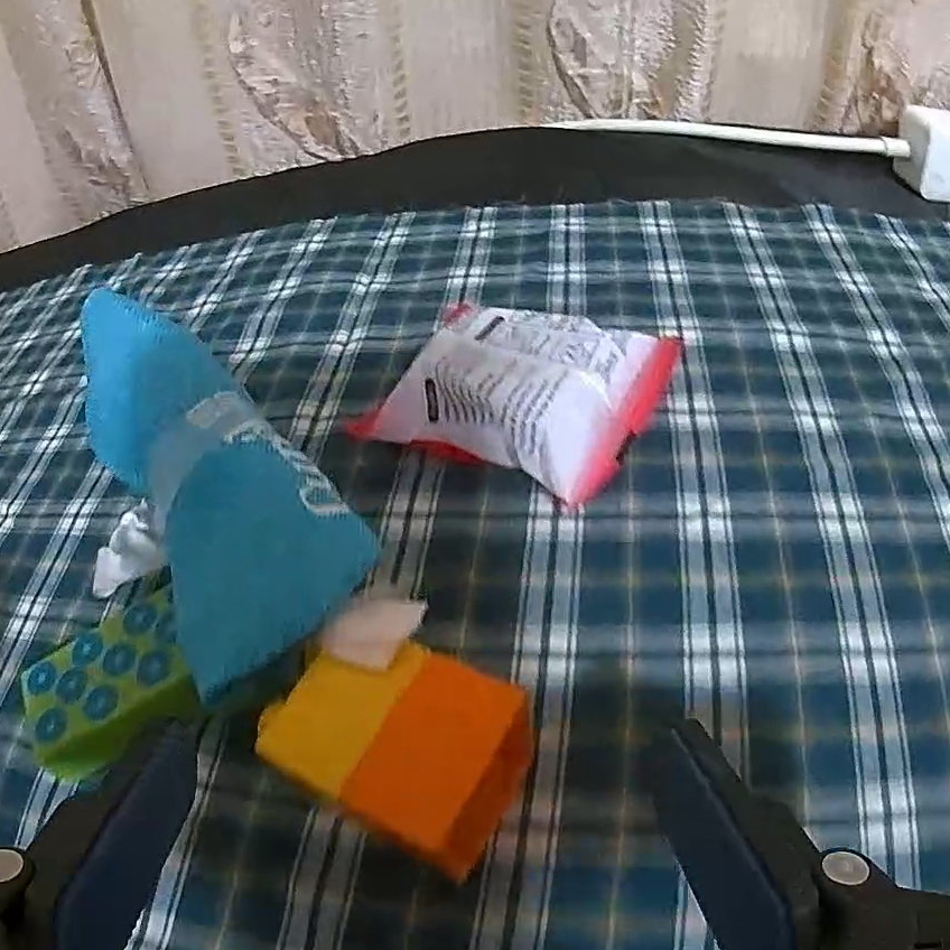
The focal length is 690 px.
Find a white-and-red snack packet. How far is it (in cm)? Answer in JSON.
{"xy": [524, 404], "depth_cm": 16.5}
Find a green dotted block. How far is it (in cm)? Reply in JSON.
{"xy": [100, 692], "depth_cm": 14.7}
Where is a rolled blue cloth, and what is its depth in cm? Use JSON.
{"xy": [233, 534], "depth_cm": 13.1}
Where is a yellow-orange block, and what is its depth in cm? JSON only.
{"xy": [407, 760], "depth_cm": 10.9}
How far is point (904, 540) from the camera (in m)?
0.15
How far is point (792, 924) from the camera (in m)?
0.06
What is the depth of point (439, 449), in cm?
19.0
